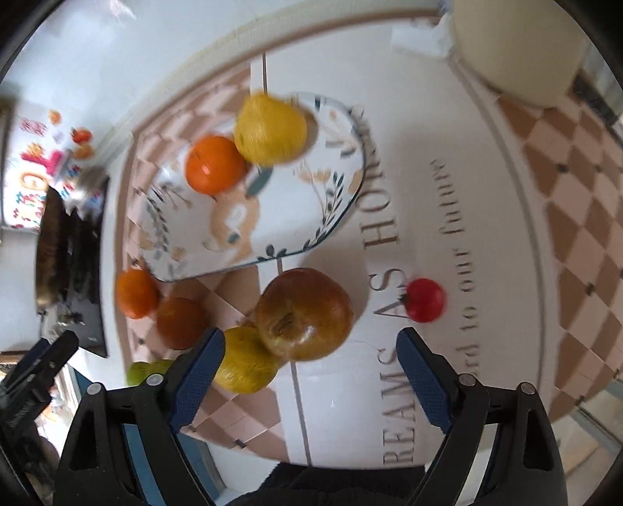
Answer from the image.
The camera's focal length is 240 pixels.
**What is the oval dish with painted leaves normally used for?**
It is normally used for serving or holding food.

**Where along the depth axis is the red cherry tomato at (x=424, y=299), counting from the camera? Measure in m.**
0.145 metres, roughly.

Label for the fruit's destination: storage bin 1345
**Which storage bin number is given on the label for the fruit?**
The label gives storage bin 1345.

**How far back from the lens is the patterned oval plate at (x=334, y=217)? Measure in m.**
0.167 metres or so.

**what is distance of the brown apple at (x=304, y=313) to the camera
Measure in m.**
Depth: 0.141 metres.

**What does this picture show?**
It shows a gripper's view of a table with assorted round produce and a decorated plate on it.

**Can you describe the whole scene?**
A rounded table with a checkered pattern and printed lettering holds several round fruits and a small red item. A yellow fruit and an orange one sit on a decorated oval plate, while others lie directly on the table. Dark gripper jaws with blue pads reach in from the bottom of the view.

